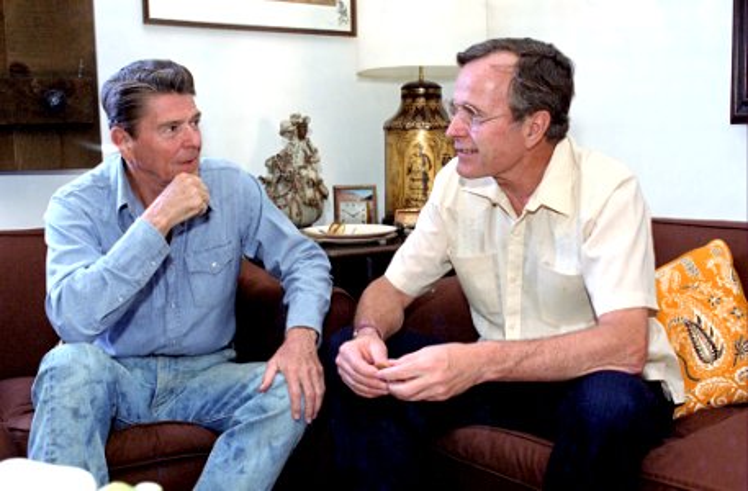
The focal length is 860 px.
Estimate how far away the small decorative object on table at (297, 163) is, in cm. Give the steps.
Opposite edges: (281, 122), (309, 226)
Physical span ≈ 33.0 cm
Apparent span = √((309 − 281)² + (226 − 122)²) = 108 px
Depth = focal length × physical span ÷ apparent span = 860 × 33.0 ÷ 108 = 262.8 cm
